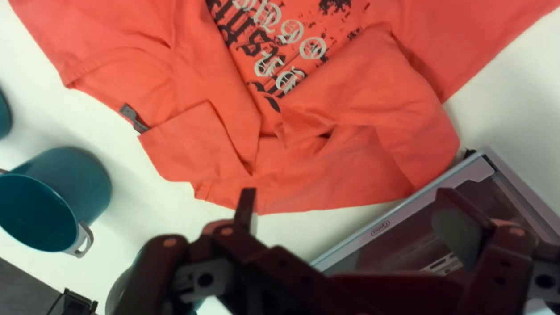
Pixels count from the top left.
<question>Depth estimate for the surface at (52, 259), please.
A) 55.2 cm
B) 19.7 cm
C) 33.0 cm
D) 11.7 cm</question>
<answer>A</answer>
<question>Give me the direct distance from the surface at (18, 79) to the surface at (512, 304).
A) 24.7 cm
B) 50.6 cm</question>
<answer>B</answer>
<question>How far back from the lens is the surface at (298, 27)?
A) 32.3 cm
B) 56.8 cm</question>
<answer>A</answer>
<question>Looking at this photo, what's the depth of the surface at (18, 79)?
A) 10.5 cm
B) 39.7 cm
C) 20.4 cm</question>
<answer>B</answer>
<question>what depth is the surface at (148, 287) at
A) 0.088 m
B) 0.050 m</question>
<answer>A</answer>
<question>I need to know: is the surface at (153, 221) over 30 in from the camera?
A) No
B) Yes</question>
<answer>A</answer>
